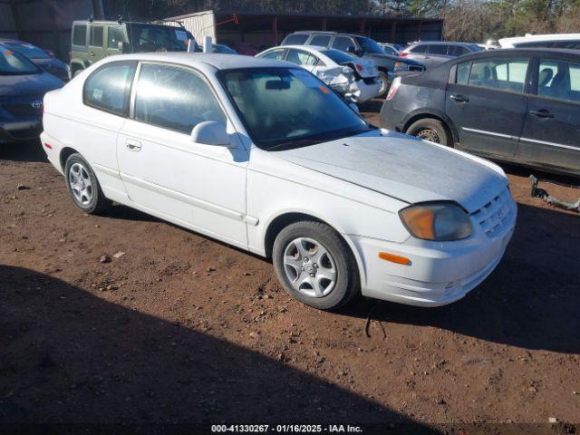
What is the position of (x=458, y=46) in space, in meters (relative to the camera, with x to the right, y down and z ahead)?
(6.06, -6.16, 17.64)

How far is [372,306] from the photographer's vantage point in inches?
140

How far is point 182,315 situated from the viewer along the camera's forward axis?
11.2 feet

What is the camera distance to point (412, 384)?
2.80 meters

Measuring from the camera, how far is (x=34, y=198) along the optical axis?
5691 mm

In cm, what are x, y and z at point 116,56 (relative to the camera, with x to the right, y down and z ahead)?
(-167, -155, 471)

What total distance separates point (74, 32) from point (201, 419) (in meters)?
14.0

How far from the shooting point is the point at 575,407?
2.65 m

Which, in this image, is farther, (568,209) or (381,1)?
(381,1)

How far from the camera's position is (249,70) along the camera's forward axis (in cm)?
410

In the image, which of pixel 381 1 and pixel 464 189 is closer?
pixel 464 189

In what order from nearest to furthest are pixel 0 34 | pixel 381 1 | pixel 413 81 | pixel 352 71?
pixel 413 81
pixel 352 71
pixel 0 34
pixel 381 1

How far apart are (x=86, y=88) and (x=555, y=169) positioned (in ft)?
17.6

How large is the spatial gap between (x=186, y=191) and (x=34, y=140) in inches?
192

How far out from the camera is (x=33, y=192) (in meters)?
5.87

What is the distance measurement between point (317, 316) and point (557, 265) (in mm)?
2227

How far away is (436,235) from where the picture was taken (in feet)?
9.78

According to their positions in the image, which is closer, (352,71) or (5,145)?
(5,145)

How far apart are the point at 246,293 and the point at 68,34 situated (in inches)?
919

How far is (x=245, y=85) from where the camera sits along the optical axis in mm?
3949

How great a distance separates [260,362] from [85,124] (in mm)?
3044

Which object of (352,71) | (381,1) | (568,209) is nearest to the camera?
(568,209)

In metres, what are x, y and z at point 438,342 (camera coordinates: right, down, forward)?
(0.96, 0.81, 3.18)
